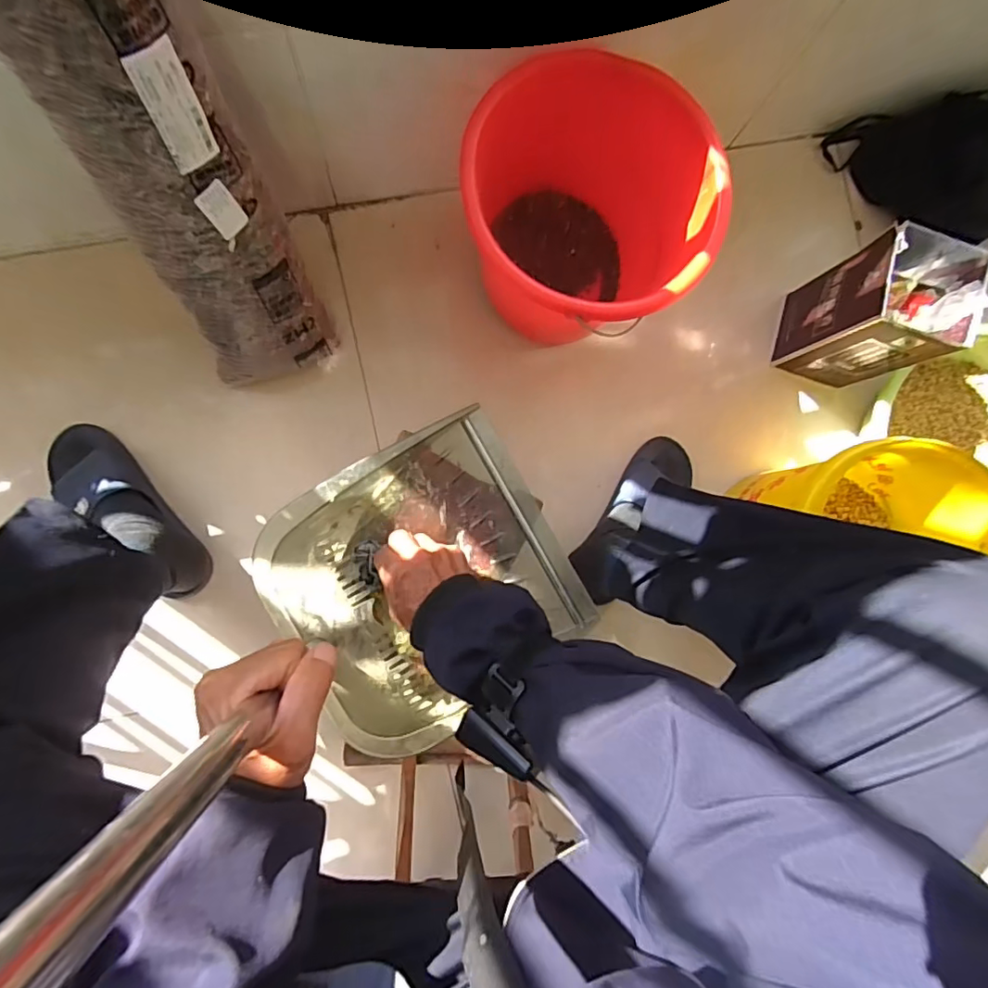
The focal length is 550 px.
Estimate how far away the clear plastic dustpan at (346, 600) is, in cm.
53.7
